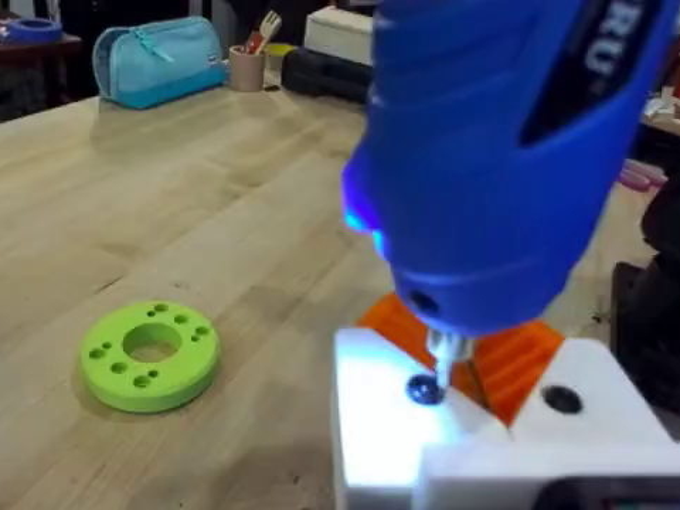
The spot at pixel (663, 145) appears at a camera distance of 153.7 cm.
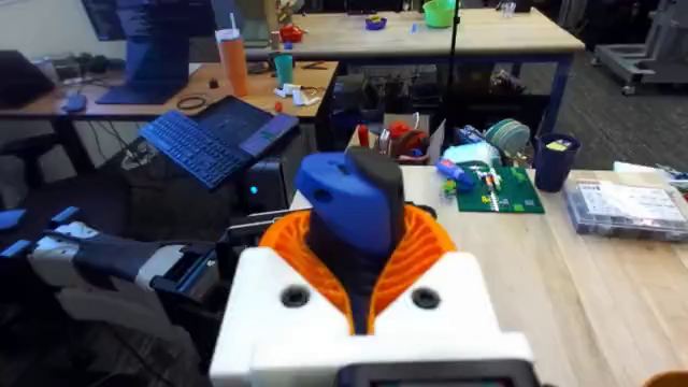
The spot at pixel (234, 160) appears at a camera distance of 101.4 cm.
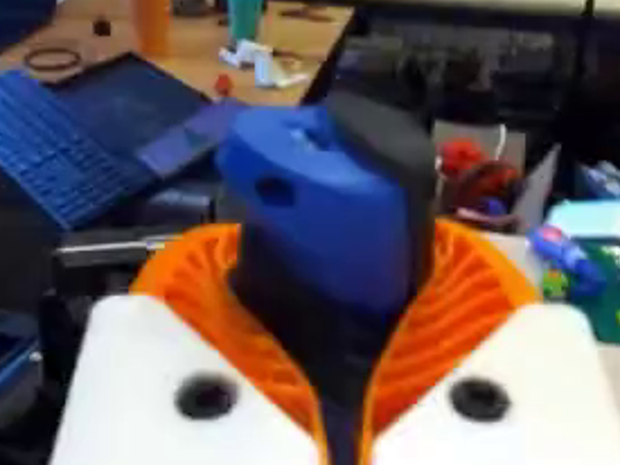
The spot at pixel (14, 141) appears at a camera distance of 113.9 cm.
